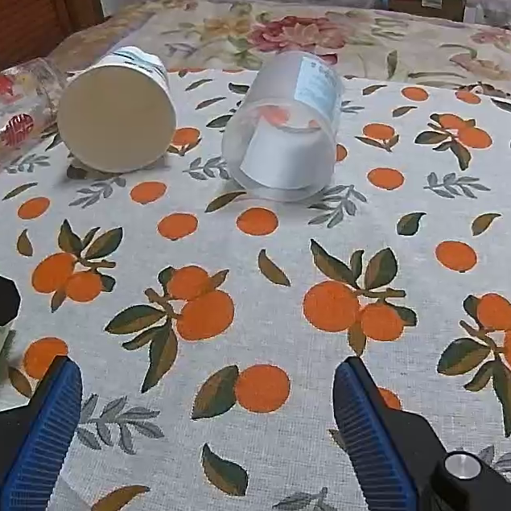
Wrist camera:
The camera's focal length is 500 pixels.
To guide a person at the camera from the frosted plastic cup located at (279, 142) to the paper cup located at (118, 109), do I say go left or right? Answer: left
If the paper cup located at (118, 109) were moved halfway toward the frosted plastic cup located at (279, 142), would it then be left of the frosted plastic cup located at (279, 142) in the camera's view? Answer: yes
